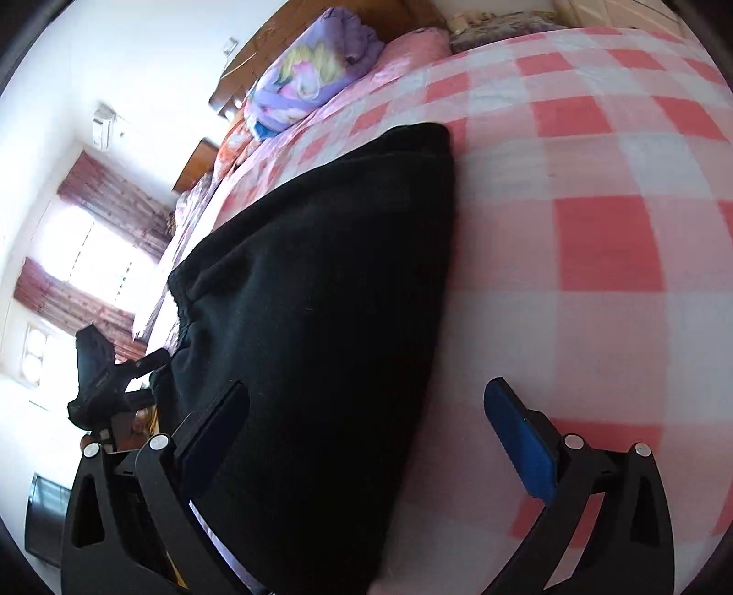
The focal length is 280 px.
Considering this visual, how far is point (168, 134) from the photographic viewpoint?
80.79 inches

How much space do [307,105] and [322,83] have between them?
0.149 meters

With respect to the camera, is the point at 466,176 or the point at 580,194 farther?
the point at 466,176

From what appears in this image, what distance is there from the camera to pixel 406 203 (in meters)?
0.158

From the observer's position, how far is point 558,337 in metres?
0.104

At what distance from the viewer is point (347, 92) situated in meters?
0.846

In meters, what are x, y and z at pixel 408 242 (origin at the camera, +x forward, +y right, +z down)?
(0.151, 0.022, -0.033)

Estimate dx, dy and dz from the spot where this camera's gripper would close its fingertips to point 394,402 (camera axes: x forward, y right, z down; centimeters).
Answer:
(-0.1, 1.1, 1.1)

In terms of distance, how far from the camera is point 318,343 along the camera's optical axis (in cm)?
13.4

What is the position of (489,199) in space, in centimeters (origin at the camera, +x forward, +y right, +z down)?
(15.5, 7.5, -6.4)

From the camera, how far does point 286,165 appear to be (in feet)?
1.455

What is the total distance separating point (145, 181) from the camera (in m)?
2.857

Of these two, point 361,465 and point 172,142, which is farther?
point 172,142

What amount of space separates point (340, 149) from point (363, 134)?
0.038 m

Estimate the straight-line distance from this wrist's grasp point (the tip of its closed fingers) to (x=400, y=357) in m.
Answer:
0.018

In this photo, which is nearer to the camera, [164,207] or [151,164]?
[151,164]

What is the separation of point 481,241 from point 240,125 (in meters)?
1.715

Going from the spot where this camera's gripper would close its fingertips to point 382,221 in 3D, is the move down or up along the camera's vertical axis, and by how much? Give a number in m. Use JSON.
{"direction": "up", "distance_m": 0.082}

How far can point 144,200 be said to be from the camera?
3001mm

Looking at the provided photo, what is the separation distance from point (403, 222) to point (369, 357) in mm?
77

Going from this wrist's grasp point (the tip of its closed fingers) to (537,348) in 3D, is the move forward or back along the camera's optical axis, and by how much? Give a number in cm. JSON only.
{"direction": "back", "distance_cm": 2.1}

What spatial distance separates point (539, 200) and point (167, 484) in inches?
7.84

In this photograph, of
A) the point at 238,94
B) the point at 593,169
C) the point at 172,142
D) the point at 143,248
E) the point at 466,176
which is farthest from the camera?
the point at 143,248

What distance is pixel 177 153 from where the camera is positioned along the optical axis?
234.6 cm

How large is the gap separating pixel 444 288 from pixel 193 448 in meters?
0.138

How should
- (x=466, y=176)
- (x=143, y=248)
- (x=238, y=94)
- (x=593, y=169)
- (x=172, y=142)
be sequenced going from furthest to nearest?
(x=143, y=248) > (x=172, y=142) > (x=238, y=94) > (x=466, y=176) > (x=593, y=169)

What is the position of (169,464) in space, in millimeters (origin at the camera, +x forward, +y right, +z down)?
(54, -55, 45)
